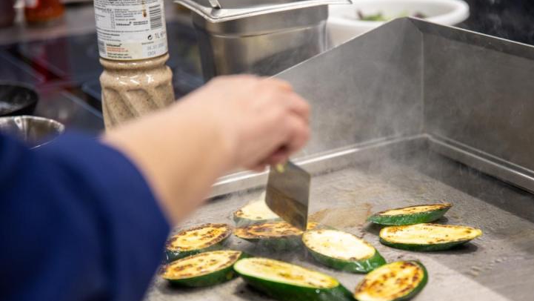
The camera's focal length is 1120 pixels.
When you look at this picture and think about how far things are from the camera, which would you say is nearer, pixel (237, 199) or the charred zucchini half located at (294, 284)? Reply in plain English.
The charred zucchini half located at (294, 284) is closer.
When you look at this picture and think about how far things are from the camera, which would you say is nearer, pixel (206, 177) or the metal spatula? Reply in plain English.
Pixel (206, 177) is closer.
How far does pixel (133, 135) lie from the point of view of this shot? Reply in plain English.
Approximately 0.677 m.
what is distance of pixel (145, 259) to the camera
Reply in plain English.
Depth: 0.654 m.
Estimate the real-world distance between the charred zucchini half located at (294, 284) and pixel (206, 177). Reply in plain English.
Just about 0.213 m.
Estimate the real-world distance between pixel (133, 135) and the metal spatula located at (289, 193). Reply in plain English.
They're about 0.280 m apart.
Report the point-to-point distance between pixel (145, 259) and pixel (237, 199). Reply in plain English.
They're about 0.425 m apart.
